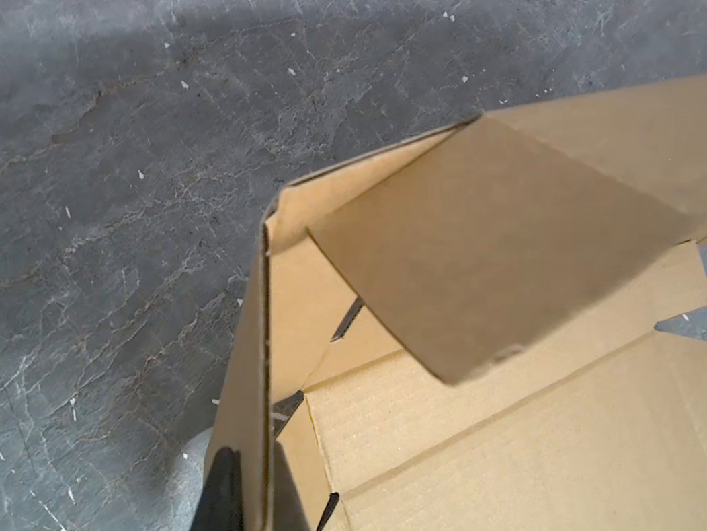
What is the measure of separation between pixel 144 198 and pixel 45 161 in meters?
0.049

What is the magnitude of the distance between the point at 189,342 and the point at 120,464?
5.6cm

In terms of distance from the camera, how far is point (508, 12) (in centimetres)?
41.4

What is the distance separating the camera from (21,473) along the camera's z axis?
0.530ft

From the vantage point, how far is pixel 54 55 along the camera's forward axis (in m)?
0.191

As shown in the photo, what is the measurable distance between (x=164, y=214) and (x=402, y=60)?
0.207 m

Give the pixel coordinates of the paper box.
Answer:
(500, 253)

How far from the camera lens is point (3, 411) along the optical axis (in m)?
0.160

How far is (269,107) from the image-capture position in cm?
25.8

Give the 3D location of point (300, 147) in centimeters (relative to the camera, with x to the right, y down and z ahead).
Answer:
(-3.3, -6.6, 26.5)

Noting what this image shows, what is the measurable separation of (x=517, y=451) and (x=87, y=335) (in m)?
0.228

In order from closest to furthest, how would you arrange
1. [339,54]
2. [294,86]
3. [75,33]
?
[75,33], [294,86], [339,54]

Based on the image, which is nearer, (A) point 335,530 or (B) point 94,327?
(B) point 94,327

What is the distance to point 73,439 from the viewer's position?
0.174 meters

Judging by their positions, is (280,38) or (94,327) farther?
(280,38)

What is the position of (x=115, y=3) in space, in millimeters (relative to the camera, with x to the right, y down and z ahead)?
(-128, -134, 214)

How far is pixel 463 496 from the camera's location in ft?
0.830

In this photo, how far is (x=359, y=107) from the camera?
29.7 cm
